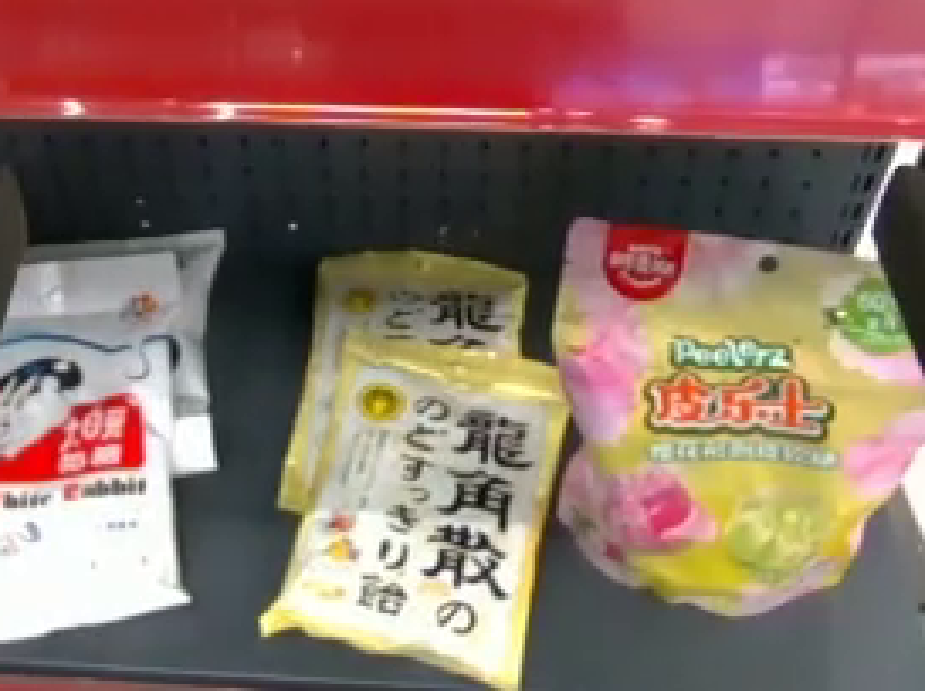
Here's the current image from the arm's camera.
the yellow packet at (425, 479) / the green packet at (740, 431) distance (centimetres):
17.2
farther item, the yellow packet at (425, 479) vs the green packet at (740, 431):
yellow packet
